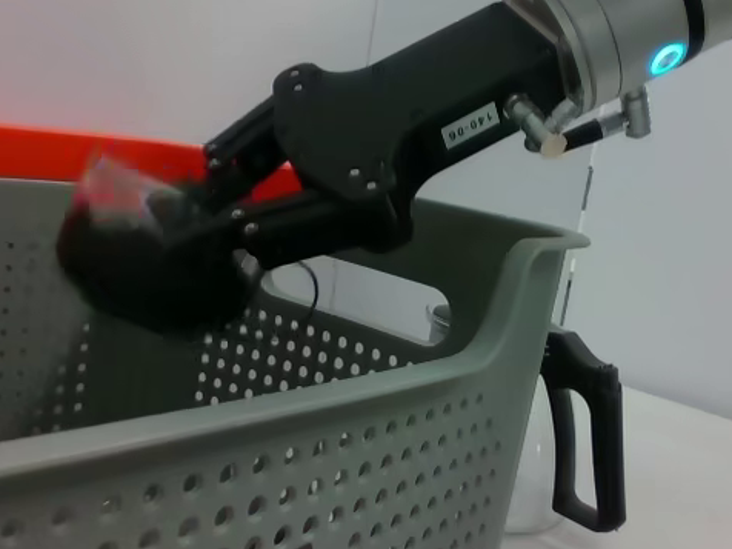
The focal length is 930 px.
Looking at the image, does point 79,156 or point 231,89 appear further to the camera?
point 231,89

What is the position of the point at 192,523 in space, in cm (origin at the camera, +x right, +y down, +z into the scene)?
(-3.8, 5.5, 21.1)

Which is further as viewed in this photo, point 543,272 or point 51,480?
point 543,272

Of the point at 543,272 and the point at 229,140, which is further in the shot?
the point at 229,140

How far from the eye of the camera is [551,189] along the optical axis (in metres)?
0.888

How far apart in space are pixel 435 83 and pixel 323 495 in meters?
0.155

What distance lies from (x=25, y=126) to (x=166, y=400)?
150 mm

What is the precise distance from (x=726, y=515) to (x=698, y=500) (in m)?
0.025

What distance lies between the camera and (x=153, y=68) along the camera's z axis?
485 mm

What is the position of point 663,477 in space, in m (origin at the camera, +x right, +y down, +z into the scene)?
(0.216, 0.148, 0.683)

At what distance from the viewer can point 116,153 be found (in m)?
0.458

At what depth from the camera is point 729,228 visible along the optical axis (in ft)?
2.859

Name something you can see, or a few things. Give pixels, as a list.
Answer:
- teacup (125, 277)

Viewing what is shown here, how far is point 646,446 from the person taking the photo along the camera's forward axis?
29.37 inches

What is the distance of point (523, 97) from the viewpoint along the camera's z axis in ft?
1.076

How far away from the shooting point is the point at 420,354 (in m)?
0.411

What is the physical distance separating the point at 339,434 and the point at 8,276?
24.6cm

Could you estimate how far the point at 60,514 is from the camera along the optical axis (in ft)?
0.600
